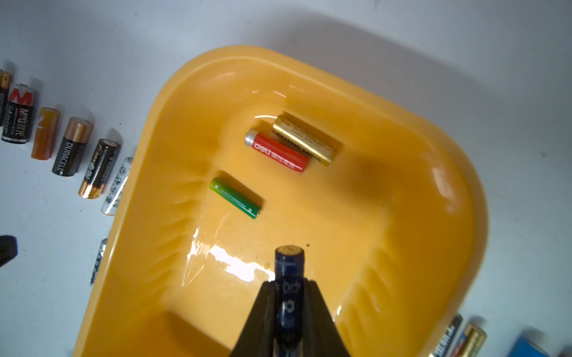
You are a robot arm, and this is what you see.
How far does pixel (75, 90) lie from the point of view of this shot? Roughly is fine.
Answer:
That's 17 centimeters.
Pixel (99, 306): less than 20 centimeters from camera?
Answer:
yep
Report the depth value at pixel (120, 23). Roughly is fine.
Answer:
It's roughly 16 centimeters from the lens.
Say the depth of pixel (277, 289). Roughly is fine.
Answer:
About 8 centimeters from the camera.
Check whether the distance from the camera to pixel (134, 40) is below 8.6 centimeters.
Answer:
nope
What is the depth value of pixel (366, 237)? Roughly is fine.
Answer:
Maybe 15 centimeters.
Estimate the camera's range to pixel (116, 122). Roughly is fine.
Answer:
17 centimeters.
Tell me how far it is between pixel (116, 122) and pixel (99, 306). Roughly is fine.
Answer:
Around 13 centimeters, point to point.
